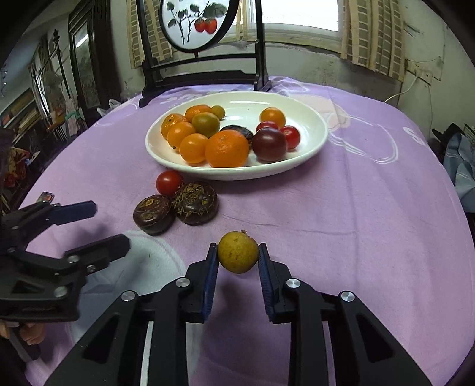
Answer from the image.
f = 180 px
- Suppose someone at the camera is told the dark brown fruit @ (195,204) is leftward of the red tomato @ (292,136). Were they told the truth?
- yes
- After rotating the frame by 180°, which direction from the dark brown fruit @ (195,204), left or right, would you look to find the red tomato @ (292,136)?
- left
